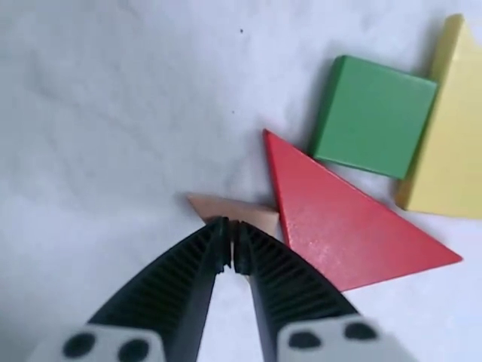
If a horizontal line swept down the image from its top edge, which would it touch first, the green square or the little tan triangle near [237, 213]?
Answer:
the green square
Of the two upright gridlines in a rule-of-thirds overlay, which one, right or left, is closer to the green square?
Answer:
right
For someone opposite the camera, to bring the green square closer to the little tan triangle near [237, 213], should I say move it to your left or right?
Answer:
right
If this photo were rotated 90 degrees clockwise, would the little tan triangle near [237, 213] be above or below the red triangle near [346, 234]?
Answer:
above
